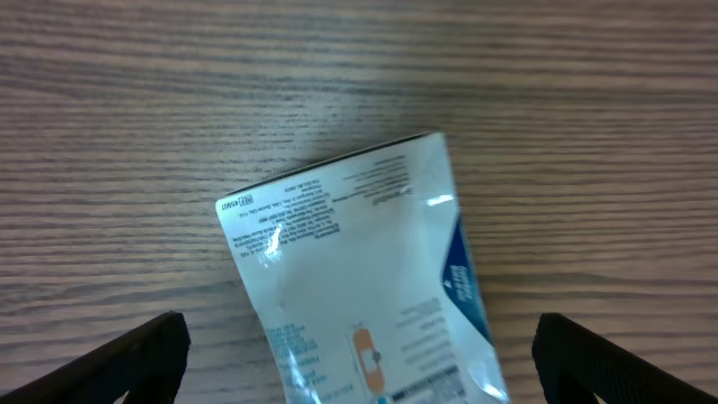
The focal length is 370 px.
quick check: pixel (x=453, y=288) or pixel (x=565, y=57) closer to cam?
pixel (x=453, y=288)

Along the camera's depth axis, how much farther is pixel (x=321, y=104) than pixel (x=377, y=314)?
approx. 2.9 cm

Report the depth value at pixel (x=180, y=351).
approx. 9.3 cm

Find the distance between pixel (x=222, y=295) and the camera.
approx. 16.2 cm

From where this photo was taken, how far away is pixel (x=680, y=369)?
approx. 17.7 cm

